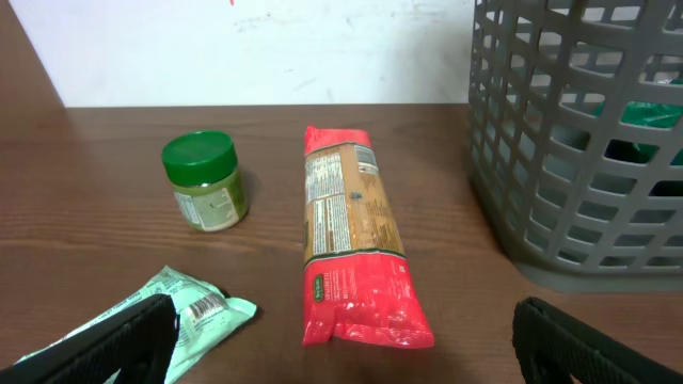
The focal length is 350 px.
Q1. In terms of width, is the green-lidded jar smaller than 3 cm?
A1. Nope.

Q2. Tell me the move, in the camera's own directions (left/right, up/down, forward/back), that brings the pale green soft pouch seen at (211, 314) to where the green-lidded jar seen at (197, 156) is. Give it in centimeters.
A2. left: 4.2, up: 11.8, forward: 7.6

